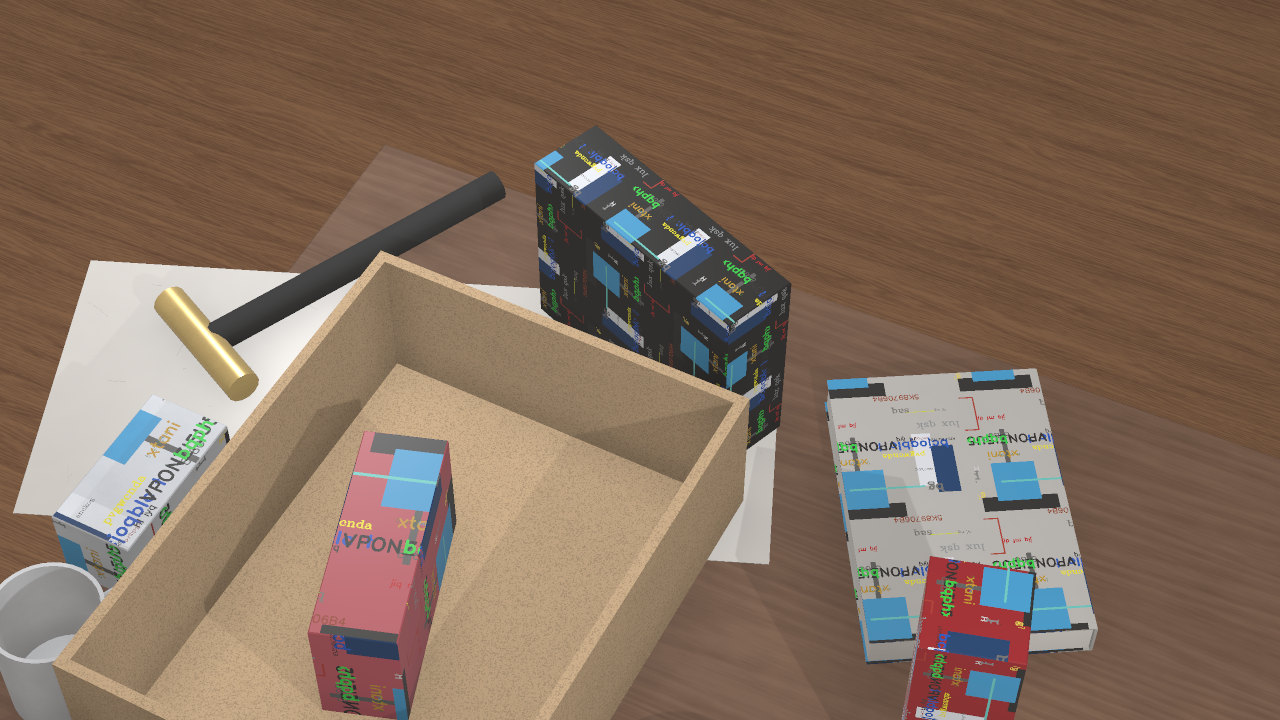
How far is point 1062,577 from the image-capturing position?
1641mm

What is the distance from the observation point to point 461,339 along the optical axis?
1.727 meters

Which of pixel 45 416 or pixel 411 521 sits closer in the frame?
pixel 411 521

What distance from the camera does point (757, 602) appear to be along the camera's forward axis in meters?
1.660

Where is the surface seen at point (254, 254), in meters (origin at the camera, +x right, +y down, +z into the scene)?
(-0.450, -0.123, 2.726)

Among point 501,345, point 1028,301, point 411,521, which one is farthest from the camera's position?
point 1028,301

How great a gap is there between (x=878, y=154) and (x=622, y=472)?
3.914ft

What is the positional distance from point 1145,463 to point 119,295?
80.4 centimetres

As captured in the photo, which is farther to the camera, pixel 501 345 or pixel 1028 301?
pixel 1028 301

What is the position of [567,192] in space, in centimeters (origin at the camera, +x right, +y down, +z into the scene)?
(-5.3, -12.1, 169.0)

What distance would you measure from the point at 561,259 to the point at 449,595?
10.75 inches

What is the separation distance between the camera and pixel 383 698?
5.162 ft

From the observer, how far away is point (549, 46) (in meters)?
2.952

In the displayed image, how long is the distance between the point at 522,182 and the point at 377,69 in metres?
0.271

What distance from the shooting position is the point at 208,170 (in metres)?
2.812

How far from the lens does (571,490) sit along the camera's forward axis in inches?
67.61

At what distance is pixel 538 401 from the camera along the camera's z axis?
1.737m
